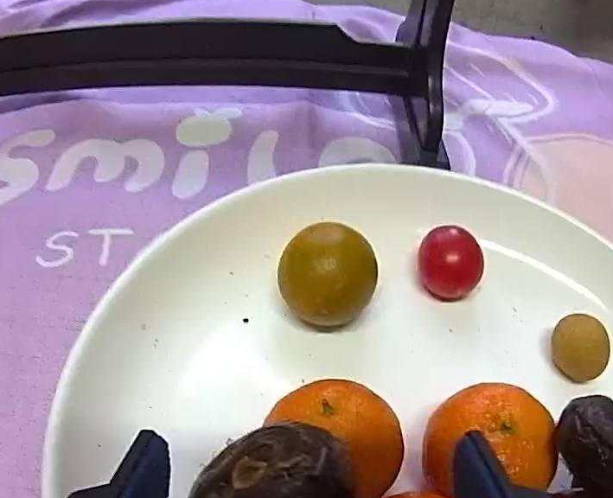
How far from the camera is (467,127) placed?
0.32 metres

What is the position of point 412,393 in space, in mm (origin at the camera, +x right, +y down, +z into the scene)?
(40, 53, 190)

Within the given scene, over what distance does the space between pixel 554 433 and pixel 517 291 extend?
92mm

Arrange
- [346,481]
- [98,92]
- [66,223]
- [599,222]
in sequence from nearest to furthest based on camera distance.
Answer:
[346,481]
[66,223]
[599,222]
[98,92]

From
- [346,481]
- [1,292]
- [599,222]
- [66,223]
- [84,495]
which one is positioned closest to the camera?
[84,495]

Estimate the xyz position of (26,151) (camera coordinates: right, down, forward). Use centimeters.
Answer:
(-16.1, -6.0, 27.4)

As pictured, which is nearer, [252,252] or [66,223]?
[252,252]

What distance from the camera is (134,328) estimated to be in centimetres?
17.8

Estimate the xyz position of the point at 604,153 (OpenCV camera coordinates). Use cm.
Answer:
(19.0, -6.6, 30.0)

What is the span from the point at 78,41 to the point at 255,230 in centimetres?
17.4

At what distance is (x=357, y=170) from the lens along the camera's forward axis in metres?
0.23

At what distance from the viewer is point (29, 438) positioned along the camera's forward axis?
0.17 m

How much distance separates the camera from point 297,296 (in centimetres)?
19.0

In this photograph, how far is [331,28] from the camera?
0.28m

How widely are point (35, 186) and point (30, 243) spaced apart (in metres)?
0.04

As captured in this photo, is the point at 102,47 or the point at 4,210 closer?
the point at 4,210

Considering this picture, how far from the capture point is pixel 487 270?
228mm

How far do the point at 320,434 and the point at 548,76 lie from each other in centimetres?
35.2

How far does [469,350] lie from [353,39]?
0.18 meters

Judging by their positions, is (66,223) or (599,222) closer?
(66,223)

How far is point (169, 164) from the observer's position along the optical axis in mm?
268

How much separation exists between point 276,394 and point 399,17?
33.4cm

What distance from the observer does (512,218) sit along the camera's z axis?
23.1 centimetres
